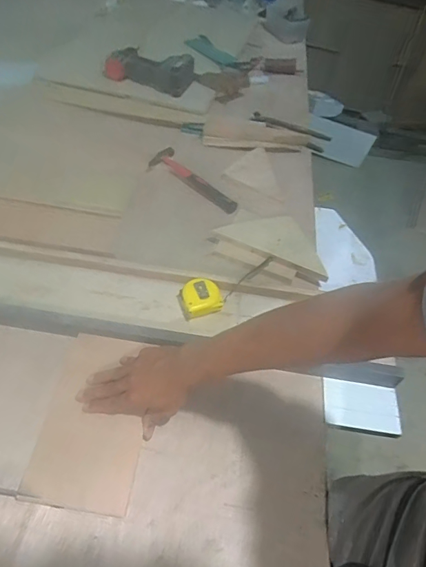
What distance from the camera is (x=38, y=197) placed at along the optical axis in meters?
1.002

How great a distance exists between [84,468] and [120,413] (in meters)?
0.087

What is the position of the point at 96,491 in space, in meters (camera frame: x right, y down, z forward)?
(-0.156, 0.279, 0.527)

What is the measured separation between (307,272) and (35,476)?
0.577 metres

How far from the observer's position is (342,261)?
0.860 meters

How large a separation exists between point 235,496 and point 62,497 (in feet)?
0.761

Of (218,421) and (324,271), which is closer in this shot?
(218,421)

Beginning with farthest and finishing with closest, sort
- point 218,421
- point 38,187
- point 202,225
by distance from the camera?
point 38,187 > point 202,225 > point 218,421

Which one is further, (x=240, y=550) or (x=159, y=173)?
(x=159, y=173)

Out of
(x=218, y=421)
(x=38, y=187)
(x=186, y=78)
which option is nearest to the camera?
(x=218, y=421)

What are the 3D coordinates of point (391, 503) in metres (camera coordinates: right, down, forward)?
(0.195, 0.241, 0.439)

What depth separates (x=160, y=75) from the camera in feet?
4.210

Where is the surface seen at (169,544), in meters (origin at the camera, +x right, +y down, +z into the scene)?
(-0.055, 0.336, 0.505)

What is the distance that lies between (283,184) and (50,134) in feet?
2.053

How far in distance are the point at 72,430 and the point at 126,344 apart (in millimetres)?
155

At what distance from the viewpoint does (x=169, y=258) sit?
2.795ft

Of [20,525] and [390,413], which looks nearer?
[20,525]

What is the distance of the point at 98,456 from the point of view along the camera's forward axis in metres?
0.559

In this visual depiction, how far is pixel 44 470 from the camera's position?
1.729ft

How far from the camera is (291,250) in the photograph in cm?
83.1

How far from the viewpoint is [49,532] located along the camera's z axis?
1.635 ft

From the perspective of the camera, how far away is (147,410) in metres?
0.566

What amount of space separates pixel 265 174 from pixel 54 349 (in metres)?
0.658
